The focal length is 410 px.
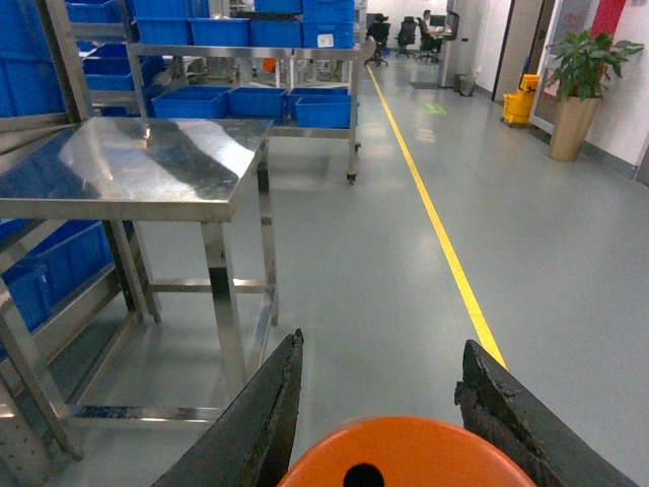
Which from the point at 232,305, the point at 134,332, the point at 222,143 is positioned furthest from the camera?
the point at 134,332

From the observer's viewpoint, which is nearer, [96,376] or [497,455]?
[497,455]

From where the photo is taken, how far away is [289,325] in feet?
5.320

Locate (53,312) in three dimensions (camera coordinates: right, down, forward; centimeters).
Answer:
(-81.3, 17.3, 118.5)

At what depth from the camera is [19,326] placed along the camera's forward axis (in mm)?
871

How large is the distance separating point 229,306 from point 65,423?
60.7 centimetres

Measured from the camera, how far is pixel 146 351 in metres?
1.471

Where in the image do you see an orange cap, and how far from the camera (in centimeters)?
(405, 458), 6.5 centimeters

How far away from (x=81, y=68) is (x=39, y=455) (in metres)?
1.035

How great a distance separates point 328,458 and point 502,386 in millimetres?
37

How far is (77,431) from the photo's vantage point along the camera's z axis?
1107 mm

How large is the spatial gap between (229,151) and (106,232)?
67.0 cm

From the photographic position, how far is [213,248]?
2.483 feet

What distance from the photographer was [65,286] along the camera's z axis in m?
1.275

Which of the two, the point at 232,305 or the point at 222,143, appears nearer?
the point at 232,305

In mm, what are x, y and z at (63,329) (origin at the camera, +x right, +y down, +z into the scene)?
(-791, 223, 1197)

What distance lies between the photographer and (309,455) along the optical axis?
0.069m

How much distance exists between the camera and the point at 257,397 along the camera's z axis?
0.248 feet
